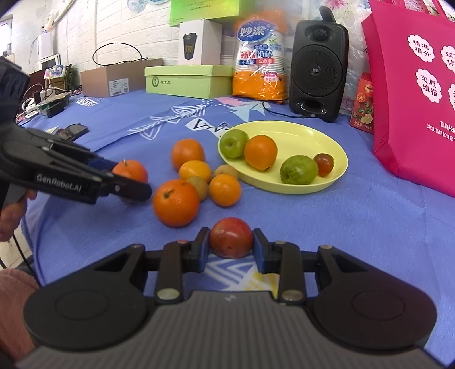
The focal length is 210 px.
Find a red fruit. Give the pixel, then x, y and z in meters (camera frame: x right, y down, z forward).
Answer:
[231, 237], at (0.001, 0.034, 0.130)

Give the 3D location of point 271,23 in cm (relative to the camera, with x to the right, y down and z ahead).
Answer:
(11.8, -44.9, 46.1)

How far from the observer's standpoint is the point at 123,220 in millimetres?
192

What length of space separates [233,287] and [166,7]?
989mm

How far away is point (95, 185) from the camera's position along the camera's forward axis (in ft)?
0.39

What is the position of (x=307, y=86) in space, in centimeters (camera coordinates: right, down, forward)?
(18.0, -22.5, 43.3)

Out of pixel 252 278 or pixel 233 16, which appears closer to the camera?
pixel 252 278

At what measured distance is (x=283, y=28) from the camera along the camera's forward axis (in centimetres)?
47.3

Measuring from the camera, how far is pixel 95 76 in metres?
0.65

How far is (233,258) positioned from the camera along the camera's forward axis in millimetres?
151

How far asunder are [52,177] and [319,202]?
248mm

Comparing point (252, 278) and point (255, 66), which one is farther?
point (255, 66)

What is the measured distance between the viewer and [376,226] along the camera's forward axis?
0.19 m

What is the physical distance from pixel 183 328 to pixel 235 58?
637mm

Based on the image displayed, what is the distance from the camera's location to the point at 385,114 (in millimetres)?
275

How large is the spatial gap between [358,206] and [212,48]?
618 mm

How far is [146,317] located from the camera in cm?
4.6

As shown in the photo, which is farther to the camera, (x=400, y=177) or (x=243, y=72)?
(x=243, y=72)
